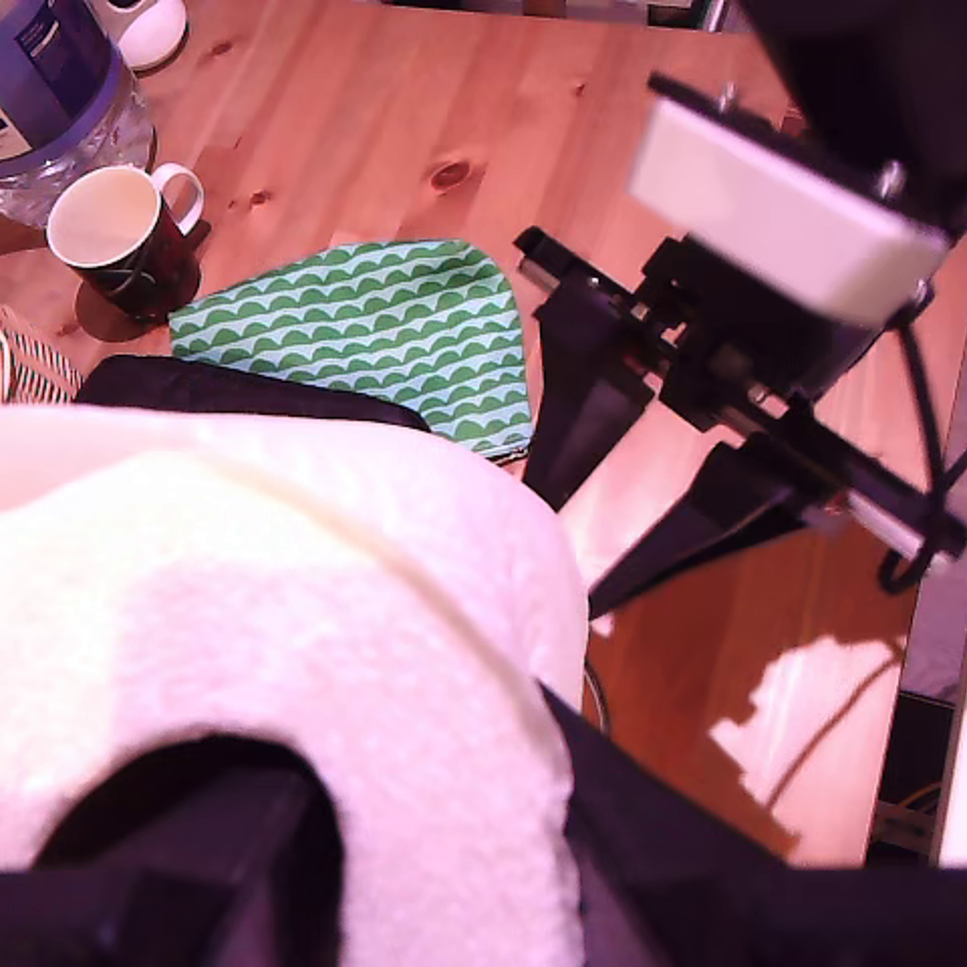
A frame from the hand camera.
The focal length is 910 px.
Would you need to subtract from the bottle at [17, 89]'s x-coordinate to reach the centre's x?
No
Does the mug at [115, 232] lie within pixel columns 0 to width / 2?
Yes
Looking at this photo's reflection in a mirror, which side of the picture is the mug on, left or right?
Right
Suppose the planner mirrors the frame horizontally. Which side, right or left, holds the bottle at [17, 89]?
Right
